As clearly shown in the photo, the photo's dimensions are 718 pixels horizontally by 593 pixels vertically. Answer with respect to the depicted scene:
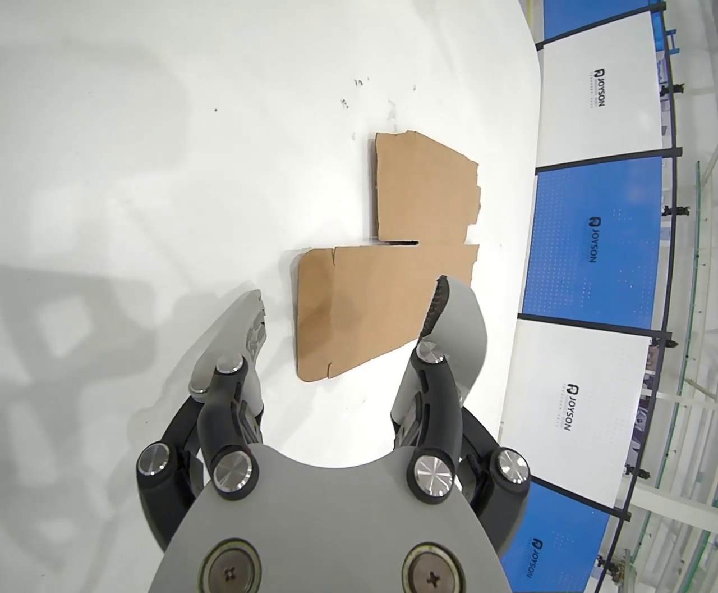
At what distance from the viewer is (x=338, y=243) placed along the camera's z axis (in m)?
0.17

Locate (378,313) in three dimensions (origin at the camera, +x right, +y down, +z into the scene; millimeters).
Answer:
(24, 20, 194)

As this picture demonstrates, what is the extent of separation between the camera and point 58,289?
8.4cm

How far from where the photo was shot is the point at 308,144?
144 millimetres

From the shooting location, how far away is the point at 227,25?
11.0cm

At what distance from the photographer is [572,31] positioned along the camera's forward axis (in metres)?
2.27

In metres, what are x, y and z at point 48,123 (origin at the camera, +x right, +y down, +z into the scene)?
(-0.092, -0.051, 0.078)

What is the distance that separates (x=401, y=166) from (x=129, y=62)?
0.15 metres

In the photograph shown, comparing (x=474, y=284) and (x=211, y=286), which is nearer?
(x=211, y=286)

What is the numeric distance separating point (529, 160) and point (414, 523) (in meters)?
0.55

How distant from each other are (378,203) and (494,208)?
0.779ft

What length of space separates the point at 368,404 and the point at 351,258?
108 mm

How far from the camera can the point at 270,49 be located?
124 mm

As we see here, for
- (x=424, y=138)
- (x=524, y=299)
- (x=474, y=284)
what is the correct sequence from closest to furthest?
(x=424, y=138)
(x=474, y=284)
(x=524, y=299)

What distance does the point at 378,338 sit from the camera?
7.78 inches

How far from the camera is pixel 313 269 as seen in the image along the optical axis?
150mm

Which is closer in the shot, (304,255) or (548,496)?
(304,255)

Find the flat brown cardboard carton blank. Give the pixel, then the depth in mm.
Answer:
[420,191], 207 mm
